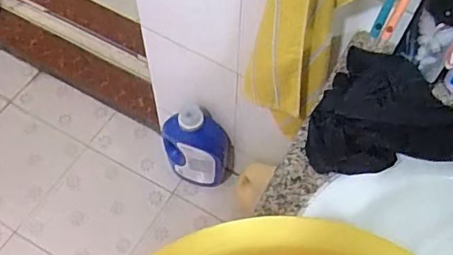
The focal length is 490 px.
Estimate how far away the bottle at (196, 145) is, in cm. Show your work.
Opposite edges: (197, 104), (197, 184)
Real span ≈ 21.3 cm
Span in pixels = 184 − 104 = 80 px
Depth = focal length × real span / span in pixels = 490 × 21.3 / 80 = 130.5 cm
